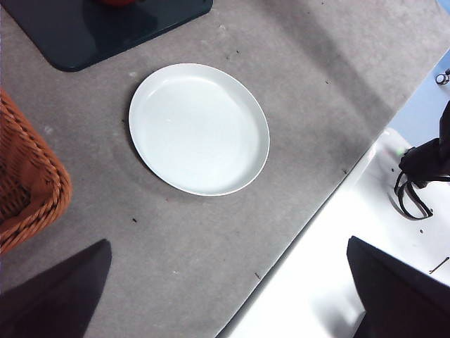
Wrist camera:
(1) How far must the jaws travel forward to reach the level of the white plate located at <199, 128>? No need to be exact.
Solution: About 31 cm.
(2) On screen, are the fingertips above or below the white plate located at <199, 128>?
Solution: Below.
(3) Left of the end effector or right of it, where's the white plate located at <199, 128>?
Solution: left
